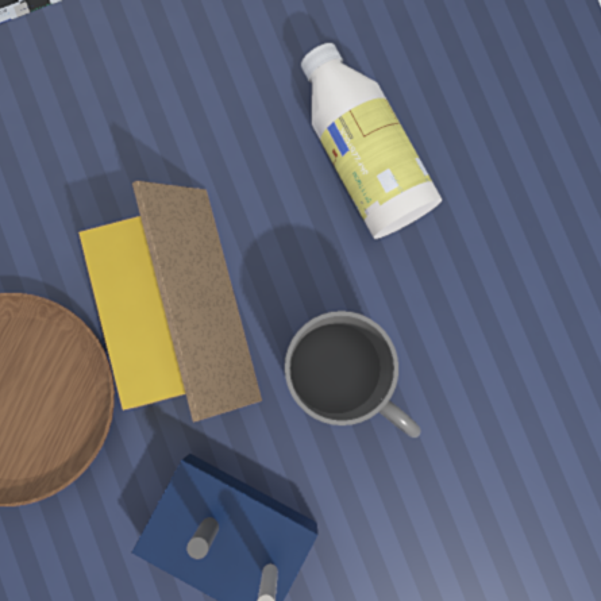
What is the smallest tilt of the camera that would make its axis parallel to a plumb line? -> 6°
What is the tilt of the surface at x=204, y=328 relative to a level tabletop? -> 55°
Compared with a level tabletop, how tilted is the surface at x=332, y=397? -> 0°
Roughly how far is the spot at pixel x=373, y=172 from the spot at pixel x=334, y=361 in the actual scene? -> 148 mm
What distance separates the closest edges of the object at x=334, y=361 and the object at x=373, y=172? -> 66 mm
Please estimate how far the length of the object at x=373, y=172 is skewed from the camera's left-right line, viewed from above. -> 62°
